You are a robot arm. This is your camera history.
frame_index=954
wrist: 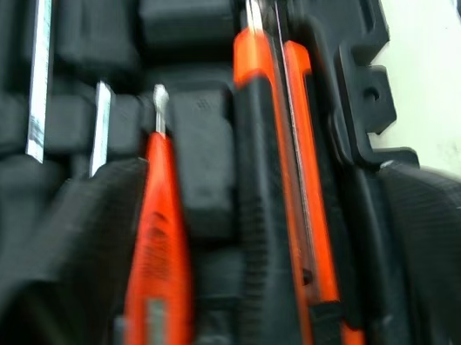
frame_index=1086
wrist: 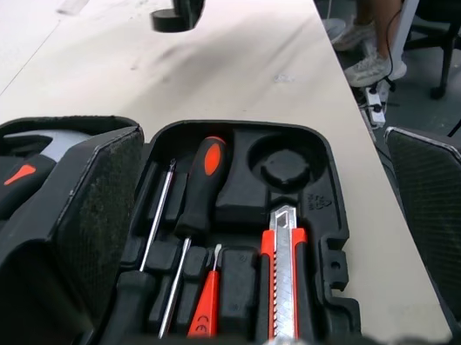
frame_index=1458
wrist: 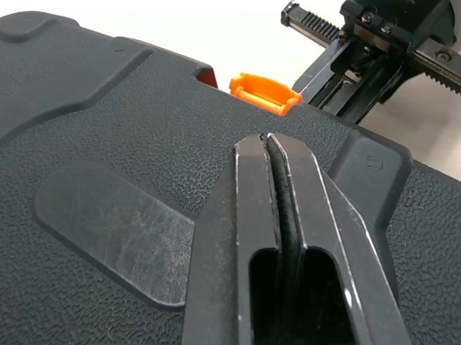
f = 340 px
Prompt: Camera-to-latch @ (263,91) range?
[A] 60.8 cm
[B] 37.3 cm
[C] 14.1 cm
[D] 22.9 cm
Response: [C]

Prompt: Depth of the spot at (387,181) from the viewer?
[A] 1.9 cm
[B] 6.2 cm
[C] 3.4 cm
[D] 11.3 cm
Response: [D]

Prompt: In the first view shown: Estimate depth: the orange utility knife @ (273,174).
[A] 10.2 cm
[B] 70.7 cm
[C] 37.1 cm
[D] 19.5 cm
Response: [A]

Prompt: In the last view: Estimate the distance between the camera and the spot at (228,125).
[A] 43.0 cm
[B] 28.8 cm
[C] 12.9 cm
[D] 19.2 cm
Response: [C]

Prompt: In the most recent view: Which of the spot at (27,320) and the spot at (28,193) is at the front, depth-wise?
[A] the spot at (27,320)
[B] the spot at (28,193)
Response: [A]

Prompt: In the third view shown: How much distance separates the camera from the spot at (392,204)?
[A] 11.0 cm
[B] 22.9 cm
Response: [A]

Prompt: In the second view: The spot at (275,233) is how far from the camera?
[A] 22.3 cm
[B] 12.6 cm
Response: [A]

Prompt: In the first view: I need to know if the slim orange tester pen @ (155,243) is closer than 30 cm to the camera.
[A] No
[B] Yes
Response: [B]

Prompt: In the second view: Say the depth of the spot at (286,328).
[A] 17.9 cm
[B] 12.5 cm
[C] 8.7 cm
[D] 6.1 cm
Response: [A]

